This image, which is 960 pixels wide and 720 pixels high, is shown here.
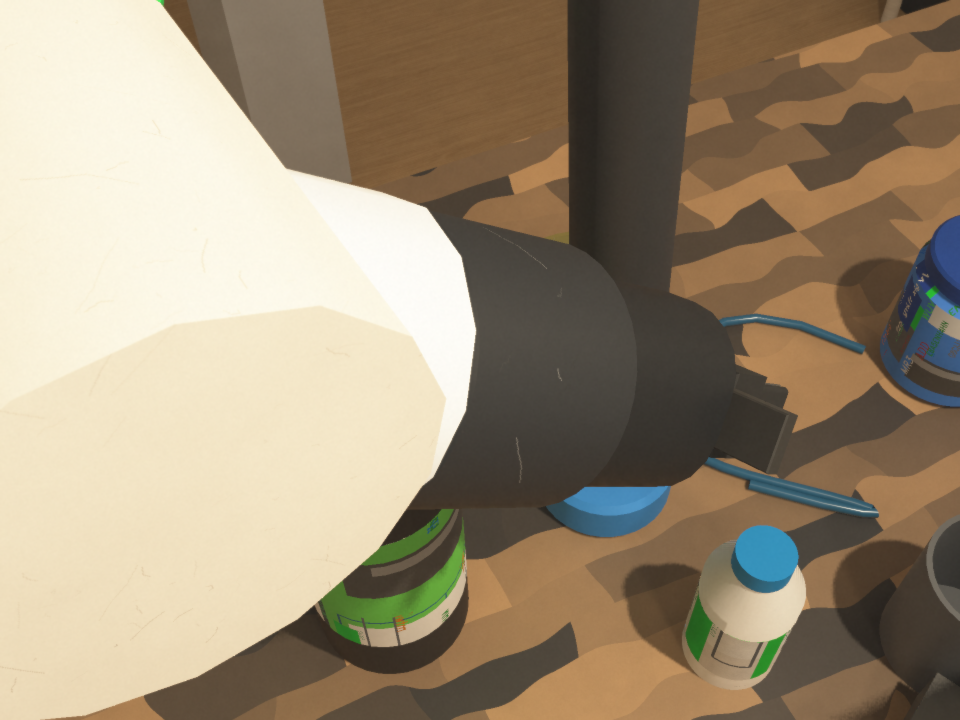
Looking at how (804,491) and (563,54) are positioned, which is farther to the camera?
(563,54)

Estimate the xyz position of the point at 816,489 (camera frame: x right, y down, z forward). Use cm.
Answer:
(20.8, 8.0, 66.6)

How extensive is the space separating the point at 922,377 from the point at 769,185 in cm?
21.2

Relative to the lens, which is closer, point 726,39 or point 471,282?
point 471,282

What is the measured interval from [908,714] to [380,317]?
511 mm

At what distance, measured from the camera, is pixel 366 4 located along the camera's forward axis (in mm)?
2280

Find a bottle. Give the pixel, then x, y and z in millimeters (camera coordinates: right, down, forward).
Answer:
(744, 608), at (130, 122, 531)

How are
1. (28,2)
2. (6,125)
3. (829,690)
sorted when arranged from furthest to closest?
(829,690), (28,2), (6,125)

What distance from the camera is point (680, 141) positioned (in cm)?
44.2

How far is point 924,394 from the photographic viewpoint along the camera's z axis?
2.298ft

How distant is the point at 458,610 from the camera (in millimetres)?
598

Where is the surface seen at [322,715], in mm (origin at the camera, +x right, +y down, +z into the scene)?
(-87, 196, 595)

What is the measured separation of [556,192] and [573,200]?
0.36m

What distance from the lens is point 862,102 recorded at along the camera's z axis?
2.914ft

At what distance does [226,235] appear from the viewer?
16.3 cm

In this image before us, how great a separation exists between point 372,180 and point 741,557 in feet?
5.04

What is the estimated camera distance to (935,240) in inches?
25.67

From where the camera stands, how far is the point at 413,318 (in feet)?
0.72
